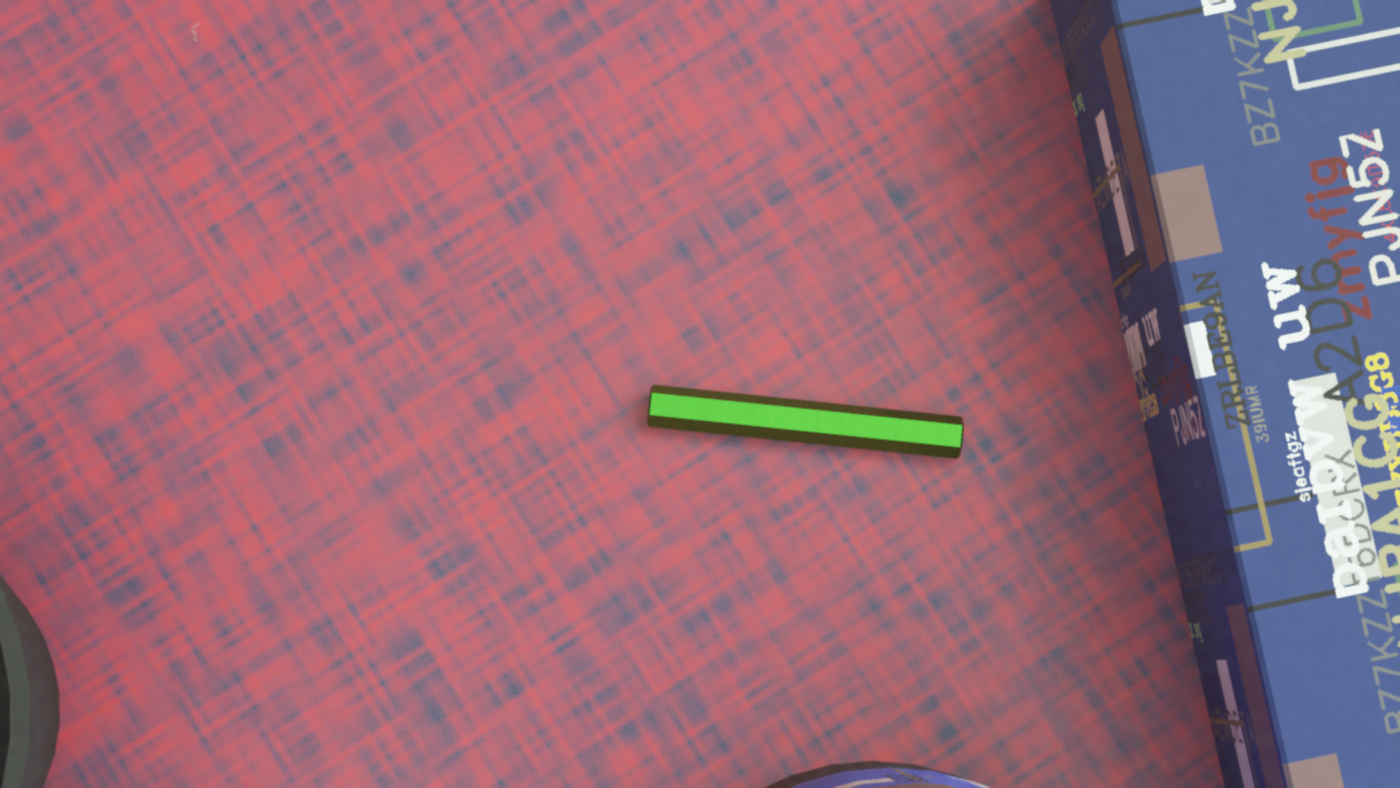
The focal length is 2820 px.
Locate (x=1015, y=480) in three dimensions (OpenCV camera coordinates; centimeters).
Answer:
(5.8, 1.6, 51.7)

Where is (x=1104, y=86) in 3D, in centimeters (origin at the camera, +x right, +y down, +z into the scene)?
(7.0, -5.3, 48.8)

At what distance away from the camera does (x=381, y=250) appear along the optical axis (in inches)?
20.47

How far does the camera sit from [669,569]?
20.26 inches

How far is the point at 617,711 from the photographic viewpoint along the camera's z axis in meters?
0.51

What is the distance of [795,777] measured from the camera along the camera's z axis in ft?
1.63

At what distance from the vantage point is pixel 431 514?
1.691ft

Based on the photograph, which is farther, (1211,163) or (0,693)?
(0,693)

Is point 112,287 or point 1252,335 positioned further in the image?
point 112,287

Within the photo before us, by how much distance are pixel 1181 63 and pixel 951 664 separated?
0.12 meters

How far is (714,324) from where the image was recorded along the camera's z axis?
0.52 meters

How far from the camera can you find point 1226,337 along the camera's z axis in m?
0.46

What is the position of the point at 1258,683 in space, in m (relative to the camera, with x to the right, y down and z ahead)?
(0.091, 0.047, 0.460)

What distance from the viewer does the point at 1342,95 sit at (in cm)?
46.5

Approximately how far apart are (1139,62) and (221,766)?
0.21 meters

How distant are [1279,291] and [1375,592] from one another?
5.1 cm

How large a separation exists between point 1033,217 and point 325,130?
0.433ft

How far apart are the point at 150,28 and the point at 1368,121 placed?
22.1 centimetres

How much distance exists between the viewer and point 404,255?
1.706 feet

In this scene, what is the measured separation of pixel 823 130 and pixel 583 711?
0.12m

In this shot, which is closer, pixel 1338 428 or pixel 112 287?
pixel 1338 428
